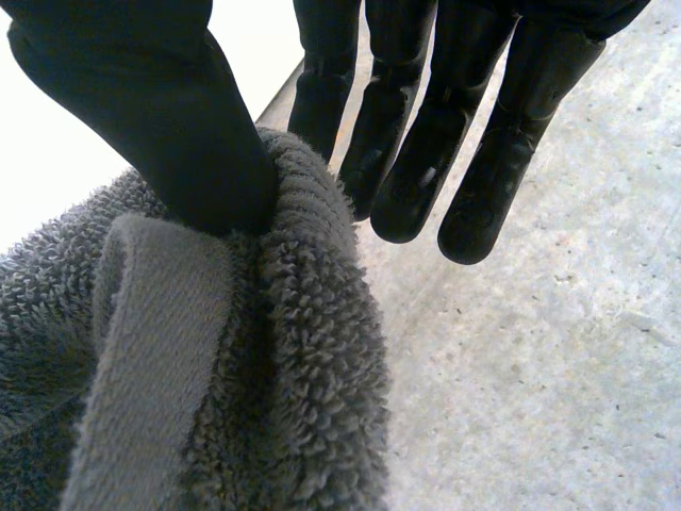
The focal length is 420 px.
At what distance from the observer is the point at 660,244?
644 millimetres

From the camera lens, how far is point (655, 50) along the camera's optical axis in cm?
72.2

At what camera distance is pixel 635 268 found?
648 millimetres

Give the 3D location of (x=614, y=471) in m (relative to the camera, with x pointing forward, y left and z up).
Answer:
(0.592, -0.396, -0.313)

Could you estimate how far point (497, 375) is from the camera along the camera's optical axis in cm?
68.2

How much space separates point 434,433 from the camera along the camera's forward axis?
693 mm

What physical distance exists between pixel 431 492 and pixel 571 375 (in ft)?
0.95

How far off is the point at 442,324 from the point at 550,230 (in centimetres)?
24.4

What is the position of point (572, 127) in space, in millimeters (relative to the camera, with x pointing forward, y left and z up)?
(741, -421, 222)

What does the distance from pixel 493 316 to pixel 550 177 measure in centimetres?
26.7

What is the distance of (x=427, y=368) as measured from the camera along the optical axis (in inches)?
28.56

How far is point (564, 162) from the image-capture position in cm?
73.1

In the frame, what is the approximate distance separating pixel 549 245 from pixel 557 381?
22.1 centimetres

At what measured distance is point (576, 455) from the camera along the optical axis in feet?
2.01

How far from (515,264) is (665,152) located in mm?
295

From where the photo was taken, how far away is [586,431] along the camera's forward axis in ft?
2.02

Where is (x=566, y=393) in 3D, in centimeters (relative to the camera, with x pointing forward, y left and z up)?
(63.9, -35.4, -21.7)

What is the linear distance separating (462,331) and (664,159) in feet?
1.41
